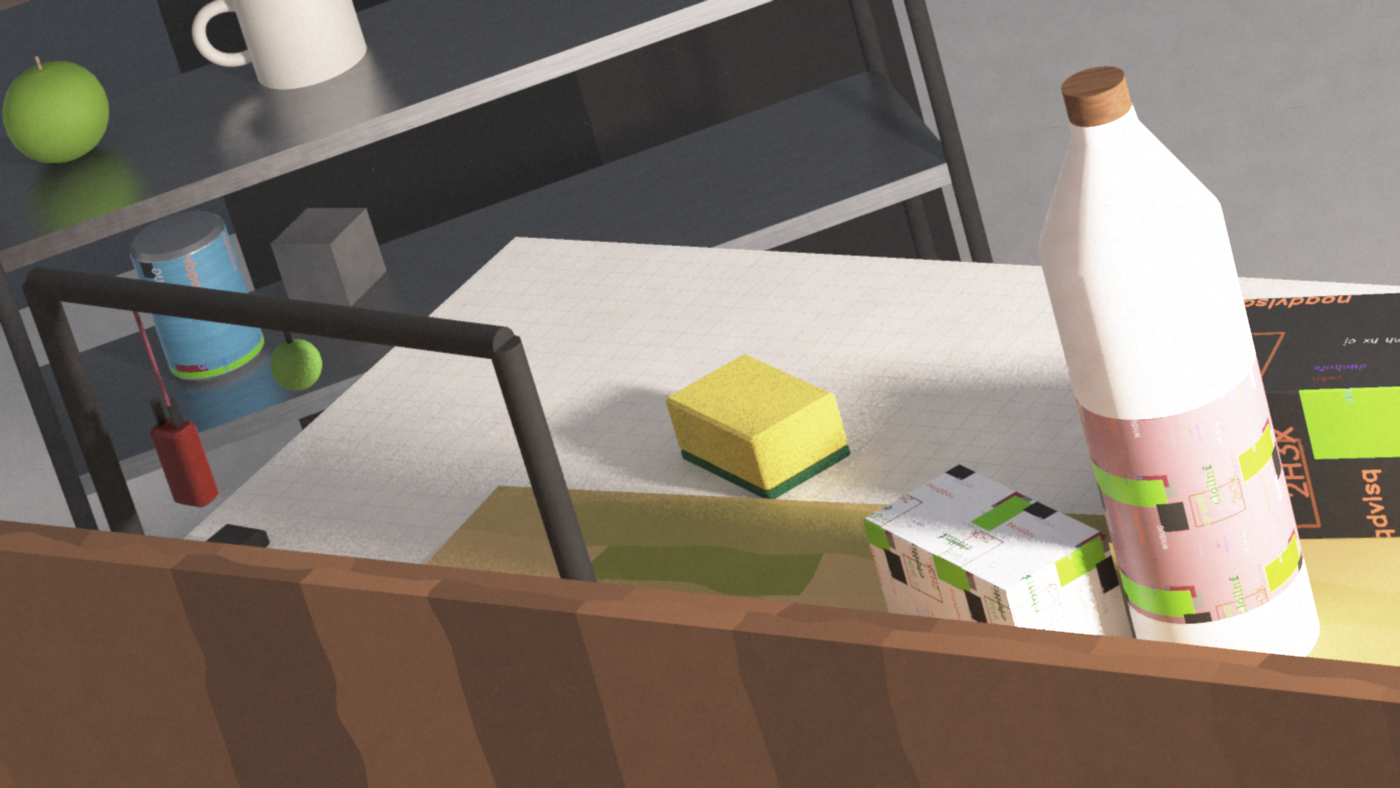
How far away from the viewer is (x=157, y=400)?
264.4 centimetres

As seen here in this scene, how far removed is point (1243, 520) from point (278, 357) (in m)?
0.511

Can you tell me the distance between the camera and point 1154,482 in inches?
92.46

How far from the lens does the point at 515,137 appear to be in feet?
13.860

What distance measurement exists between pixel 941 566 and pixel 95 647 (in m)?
0.585

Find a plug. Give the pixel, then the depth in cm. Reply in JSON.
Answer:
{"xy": [182, 457], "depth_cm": 264.2}

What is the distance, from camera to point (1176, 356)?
2.315 metres

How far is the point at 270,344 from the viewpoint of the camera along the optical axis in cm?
375.8

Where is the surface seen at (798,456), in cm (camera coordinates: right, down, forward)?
(5.3, 3.4, 268.8)

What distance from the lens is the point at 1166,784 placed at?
1.691 m

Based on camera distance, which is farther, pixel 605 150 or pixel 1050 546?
pixel 605 150

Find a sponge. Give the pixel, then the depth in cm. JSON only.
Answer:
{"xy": [758, 427], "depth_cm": 267.8}

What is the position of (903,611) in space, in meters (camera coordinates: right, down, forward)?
(0.102, 0.109, 2.492)

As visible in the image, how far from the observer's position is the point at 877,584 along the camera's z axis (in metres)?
2.575

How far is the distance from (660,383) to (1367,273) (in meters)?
1.933

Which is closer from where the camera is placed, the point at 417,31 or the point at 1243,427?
the point at 1243,427

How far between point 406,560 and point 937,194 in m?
1.940

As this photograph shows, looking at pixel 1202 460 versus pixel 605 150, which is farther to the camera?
pixel 605 150

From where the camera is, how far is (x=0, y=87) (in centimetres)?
527.1
